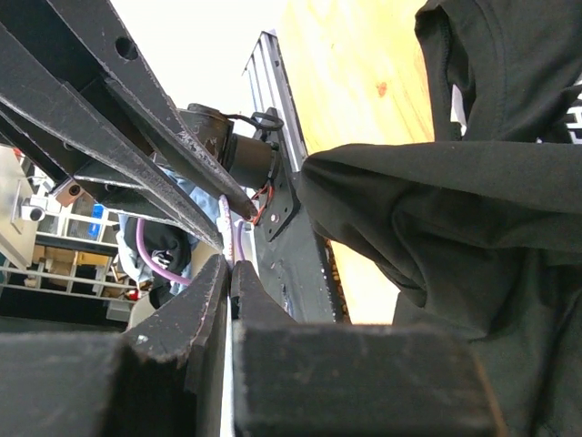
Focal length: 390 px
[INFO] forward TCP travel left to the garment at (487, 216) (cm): 3.7
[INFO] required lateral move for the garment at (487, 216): right
